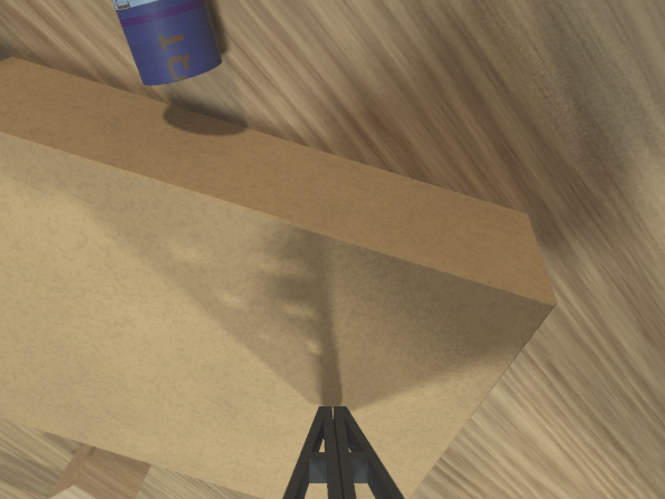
Q: How far is the fingertip position from the cube at pixel <98, 486> (centimetres)?
A: Approx. 19.3 cm.
Q: Quick one: lateral offset from the jaws to the box at pixel <211, 280> (centimetres)?
A: Left by 3.9 cm.
Q: Question for the scene: gripper goes 5 cm ahead in its facing direction — is the spot at <240, 425> still beyond it? Answer yes or no.
A: No.
Q: Sighting down the gripper, is the spot at <240, 425> within 1.6 cm of that line? Answer yes or no.
A: No.
